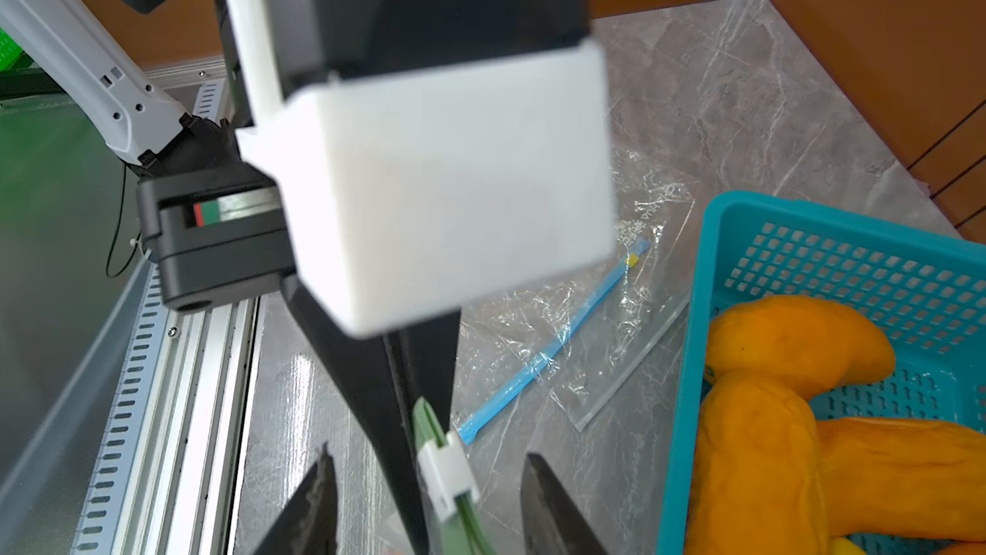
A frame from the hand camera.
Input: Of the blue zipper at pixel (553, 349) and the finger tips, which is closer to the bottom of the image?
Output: The finger tips.
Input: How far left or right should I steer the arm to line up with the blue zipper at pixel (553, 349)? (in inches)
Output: 4.5 in right.
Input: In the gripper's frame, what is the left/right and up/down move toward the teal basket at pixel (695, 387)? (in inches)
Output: 6.8 in right, 5.2 in down.
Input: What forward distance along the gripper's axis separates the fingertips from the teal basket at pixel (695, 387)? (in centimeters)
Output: ~15.7 cm.
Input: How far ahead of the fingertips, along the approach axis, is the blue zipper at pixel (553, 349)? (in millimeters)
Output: ~265 mm.
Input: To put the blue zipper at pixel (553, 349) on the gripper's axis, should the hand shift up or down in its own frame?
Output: Down.
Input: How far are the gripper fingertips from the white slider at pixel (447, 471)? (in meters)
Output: ~0.004 m.
